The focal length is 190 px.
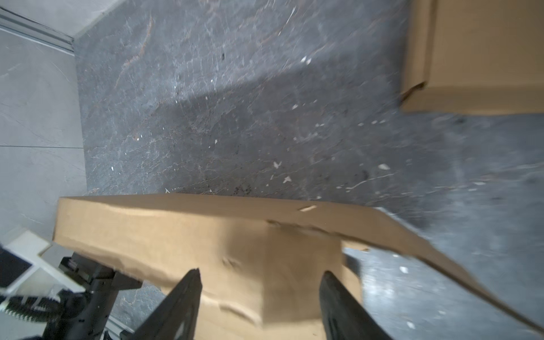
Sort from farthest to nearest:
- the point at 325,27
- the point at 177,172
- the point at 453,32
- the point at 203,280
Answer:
the point at 177,172, the point at 325,27, the point at 453,32, the point at 203,280

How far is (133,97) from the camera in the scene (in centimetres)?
40.7

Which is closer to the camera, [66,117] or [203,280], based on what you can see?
[203,280]

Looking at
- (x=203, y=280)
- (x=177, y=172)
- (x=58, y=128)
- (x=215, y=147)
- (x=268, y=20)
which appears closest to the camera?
(x=203, y=280)

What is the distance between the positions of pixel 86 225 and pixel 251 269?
184 millimetres

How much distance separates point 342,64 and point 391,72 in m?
0.050

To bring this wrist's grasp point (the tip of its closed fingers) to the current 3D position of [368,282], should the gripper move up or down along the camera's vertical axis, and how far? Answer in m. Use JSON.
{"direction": "down", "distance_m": 0.071}

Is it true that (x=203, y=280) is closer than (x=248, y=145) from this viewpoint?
Yes

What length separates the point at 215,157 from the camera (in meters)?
0.314

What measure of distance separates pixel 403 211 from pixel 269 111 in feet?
0.629

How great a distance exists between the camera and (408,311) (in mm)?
205

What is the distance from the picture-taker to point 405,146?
0.645 feet

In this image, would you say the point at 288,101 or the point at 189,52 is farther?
the point at 189,52

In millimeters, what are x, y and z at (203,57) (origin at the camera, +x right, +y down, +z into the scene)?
(-92, -172, 311)

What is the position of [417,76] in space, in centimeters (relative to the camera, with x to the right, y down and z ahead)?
(12.2, -6.8, 14.7)

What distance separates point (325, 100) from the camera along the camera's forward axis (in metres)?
0.229

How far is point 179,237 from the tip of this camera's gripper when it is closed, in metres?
0.061

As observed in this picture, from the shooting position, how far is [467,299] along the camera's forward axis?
0.599ft

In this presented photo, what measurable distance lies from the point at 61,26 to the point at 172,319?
78.0 cm

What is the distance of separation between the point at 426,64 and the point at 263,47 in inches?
7.38

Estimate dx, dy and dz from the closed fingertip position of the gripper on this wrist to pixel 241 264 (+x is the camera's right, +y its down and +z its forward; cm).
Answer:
(-0.9, -0.3, 0.8)

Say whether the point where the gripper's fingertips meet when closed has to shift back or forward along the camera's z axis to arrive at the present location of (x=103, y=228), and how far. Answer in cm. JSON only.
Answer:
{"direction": "forward", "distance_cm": 7.5}

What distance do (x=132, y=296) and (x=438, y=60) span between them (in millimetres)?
654

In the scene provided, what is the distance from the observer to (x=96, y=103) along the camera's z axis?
483mm

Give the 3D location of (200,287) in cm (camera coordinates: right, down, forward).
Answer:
(-2.9, 5.4, 9.4)

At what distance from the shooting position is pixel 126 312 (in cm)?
47.9

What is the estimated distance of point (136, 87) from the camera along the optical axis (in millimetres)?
401
